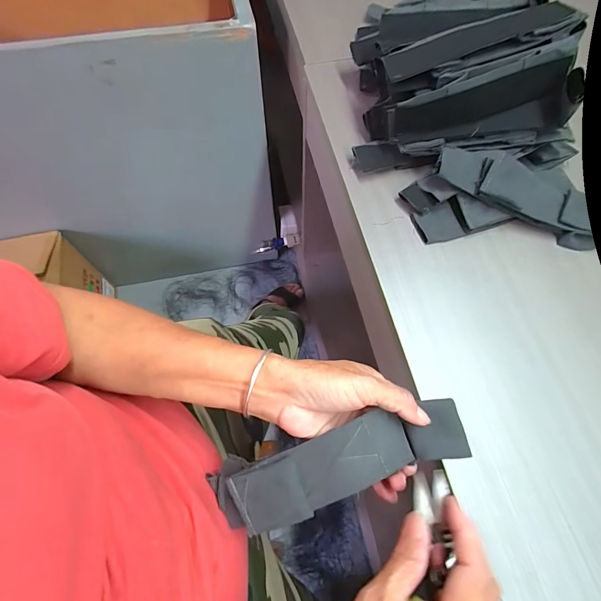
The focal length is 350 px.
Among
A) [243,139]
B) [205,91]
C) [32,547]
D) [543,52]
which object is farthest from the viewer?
[243,139]

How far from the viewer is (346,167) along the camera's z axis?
1.465ft

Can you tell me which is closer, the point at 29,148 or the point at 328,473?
the point at 328,473

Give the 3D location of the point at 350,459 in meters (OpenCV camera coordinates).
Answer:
(0.037, 0.118, 0.260)

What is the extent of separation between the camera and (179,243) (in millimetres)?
1137

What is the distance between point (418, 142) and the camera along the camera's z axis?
41.6 cm

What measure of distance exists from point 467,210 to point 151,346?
358 mm

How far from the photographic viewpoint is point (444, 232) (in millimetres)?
402

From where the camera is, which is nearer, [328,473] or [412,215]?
[328,473]

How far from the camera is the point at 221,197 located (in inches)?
41.49

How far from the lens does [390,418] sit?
0.278 meters

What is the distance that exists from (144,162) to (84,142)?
0.435ft

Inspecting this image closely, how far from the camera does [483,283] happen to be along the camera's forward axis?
38.8 centimetres

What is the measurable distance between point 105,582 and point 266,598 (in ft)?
0.779

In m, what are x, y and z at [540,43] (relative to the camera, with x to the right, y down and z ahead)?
(0.248, -0.267, 0.361)

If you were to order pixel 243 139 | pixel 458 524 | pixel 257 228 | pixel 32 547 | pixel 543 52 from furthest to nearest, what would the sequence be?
pixel 257 228
pixel 243 139
pixel 543 52
pixel 458 524
pixel 32 547

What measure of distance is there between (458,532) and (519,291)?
0.895 ft

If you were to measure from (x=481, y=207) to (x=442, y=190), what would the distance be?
49mm

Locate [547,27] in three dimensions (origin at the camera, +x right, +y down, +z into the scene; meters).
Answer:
(0.252, -0.279, 0.357)

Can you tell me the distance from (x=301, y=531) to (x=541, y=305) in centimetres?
84.0

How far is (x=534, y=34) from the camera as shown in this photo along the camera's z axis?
0.358 meters

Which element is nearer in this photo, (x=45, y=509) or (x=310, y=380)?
(x=45, y=509)

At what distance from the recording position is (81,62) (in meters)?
0.598
